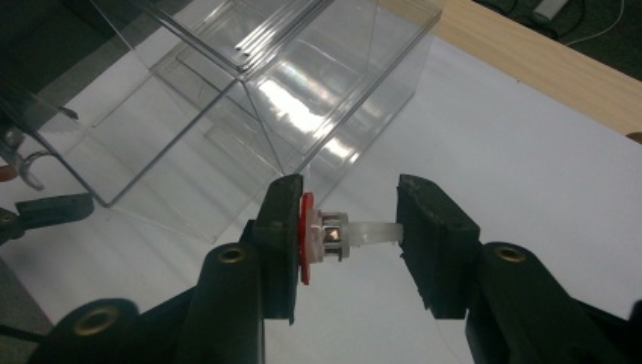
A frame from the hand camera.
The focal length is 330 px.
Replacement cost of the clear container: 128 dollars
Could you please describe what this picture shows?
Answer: A dark gripper holds a small part with a red disc, a metallic band and a whitish stem above a white surface, with clear plastic containers behind it.
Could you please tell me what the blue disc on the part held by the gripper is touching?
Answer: The disc is actually red, and it is touching the left jaw of the gripper.
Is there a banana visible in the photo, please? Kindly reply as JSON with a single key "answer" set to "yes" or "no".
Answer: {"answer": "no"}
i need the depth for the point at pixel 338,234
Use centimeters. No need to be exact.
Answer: 9
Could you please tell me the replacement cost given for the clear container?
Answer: 128 dollars
